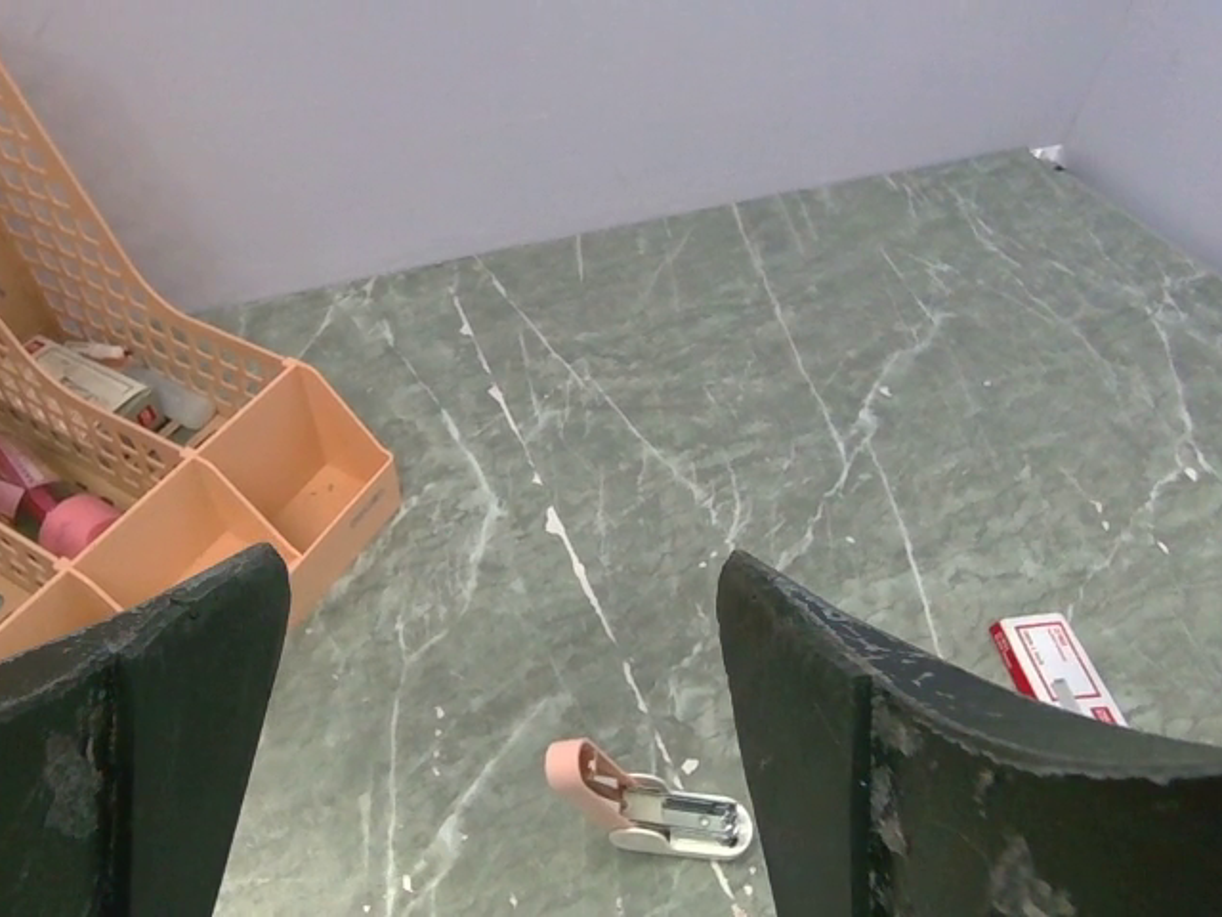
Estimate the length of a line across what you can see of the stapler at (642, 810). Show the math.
Physical span ≈ 3.4 cm
Edges: (627, 849), (656, 778)
Span in the image = √((656 − 627)² + (849 − 778)²) = 77 px
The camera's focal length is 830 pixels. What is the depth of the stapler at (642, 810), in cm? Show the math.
Distance = focal length × physical span / span in the image = 830 × 3.4 / 77 = 36.6 cm
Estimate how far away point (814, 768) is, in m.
0.097
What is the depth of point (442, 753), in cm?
41.0
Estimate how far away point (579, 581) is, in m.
0.477
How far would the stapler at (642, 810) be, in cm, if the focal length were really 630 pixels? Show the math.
Distance = focal length × physical span / span in the image = 630 × 3.4 / 77 = 27.8 cm
